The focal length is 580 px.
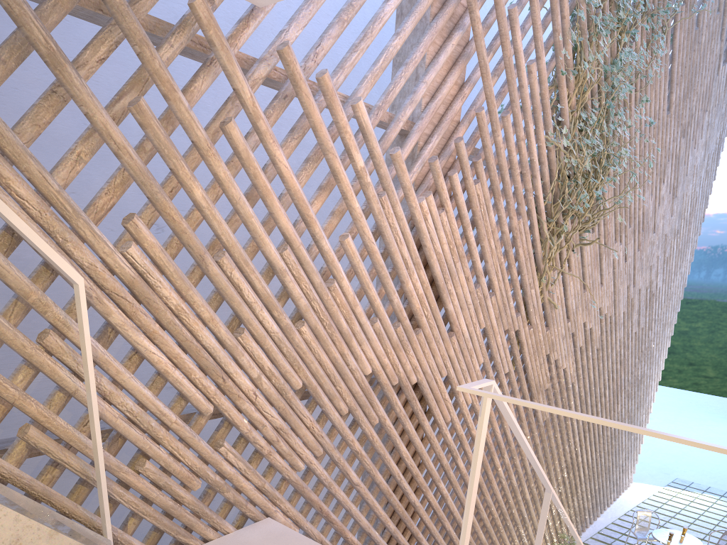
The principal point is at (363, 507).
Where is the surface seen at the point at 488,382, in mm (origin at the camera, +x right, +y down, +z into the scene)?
(256, -258, 1202)

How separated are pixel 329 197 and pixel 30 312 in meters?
1.85

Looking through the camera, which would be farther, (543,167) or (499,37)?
(543,167)

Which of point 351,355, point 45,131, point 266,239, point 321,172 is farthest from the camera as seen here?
point 321,172

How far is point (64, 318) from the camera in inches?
41.4

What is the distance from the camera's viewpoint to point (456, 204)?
6.59 feet

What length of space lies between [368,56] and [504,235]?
1875mm

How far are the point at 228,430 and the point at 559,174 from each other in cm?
200

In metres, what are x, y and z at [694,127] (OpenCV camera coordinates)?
(2.36, -2.71, 4.17)

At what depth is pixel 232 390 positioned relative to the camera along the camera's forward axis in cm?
142

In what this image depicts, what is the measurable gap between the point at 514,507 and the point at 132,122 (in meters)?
2.67

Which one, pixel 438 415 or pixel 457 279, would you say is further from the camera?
pixel 438 415

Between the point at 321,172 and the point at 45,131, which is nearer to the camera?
the point at 45,131

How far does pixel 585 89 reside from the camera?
253 cm

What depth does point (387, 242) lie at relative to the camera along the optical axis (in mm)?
1749

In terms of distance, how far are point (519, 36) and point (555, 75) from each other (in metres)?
0.55

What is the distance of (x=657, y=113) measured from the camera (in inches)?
134

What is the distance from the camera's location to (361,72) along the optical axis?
11.0 feet

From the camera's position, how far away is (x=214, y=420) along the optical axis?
3.36 m

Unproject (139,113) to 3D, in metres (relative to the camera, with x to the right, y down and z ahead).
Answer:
(-0.41, -0.71, 1.06)

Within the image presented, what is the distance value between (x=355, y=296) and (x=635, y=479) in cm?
580

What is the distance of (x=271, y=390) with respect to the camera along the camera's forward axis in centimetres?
152

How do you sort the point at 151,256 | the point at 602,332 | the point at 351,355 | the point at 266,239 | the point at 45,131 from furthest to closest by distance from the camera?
the point at 602,332 → the point at 45,131 → the point at 351,355 → the point at 266,239 → the point at 151,256
